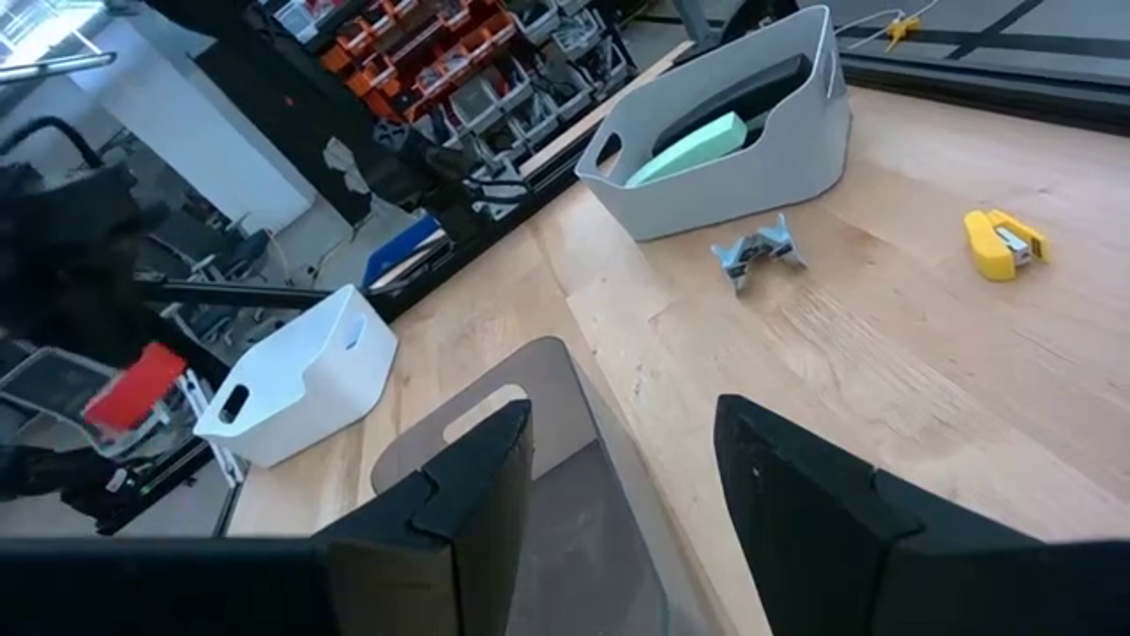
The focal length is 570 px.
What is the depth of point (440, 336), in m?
0.61
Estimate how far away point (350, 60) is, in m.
2.19
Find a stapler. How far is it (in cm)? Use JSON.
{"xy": [1007, 241], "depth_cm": 27.4}
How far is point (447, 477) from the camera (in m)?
0.07
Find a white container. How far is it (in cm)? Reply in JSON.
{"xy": [336, 345], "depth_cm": 55.4}
